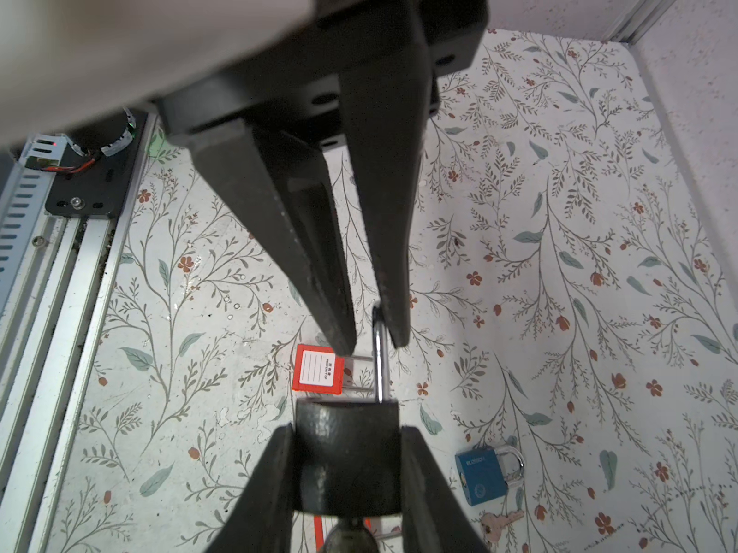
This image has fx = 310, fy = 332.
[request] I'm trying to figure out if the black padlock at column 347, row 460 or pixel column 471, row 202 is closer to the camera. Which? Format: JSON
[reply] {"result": "black padlock at column 347, row 460"}
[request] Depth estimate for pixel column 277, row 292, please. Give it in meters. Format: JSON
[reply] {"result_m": 0.319}
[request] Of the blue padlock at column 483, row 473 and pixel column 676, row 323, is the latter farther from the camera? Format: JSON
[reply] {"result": true}
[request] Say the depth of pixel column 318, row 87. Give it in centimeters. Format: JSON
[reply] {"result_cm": 7.4}
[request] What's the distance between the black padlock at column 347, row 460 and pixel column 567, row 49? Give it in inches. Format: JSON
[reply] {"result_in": 25.8}
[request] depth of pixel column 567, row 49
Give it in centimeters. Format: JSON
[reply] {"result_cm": 50.9}
